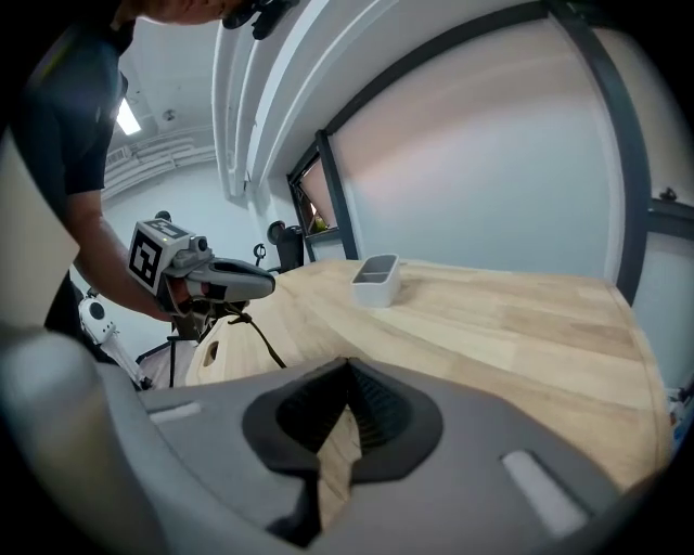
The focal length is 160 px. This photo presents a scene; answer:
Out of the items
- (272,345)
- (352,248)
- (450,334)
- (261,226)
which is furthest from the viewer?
(261,226)

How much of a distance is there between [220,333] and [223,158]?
191.1cm

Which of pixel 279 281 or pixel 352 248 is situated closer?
pixel 279 281

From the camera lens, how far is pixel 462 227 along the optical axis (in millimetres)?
714

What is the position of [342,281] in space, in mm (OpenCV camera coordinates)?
(-24, 15, 608)

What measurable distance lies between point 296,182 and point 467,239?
6.442 feet

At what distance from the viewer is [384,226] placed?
1127 millimetres

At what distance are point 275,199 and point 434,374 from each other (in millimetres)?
2283

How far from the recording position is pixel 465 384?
0.14m

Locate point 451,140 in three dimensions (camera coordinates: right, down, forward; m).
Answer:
(0.490, -0.653, 0.561)

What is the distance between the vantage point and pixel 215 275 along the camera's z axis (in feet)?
0.53

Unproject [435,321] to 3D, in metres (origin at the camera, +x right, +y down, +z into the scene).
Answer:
(0.155, 0.079, 0.266)

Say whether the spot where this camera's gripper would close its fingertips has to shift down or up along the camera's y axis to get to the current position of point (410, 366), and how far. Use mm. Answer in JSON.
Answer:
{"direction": "down", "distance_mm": 68}

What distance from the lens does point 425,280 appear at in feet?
1.42

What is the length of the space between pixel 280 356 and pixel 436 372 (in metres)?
0.26

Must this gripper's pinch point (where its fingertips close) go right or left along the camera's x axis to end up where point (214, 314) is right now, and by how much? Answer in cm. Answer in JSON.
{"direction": "left", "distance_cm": 19.4}

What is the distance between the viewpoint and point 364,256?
1.44 metres

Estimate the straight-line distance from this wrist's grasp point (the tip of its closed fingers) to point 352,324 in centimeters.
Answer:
22.6

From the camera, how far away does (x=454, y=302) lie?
0.30m

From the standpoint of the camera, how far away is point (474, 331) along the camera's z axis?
213 millimetres

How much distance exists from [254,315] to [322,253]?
1.62 meters

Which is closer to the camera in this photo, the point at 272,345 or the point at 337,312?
the point at 272,345

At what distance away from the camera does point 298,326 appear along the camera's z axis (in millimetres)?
369

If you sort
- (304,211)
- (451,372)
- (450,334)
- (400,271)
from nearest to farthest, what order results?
(451,372), (450,334), (400,271), (304,211)

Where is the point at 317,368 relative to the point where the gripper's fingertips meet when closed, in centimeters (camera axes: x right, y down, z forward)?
(-1.3, 0.4, -1.2)

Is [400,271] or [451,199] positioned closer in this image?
[400,271]

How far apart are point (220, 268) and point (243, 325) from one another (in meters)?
0.31
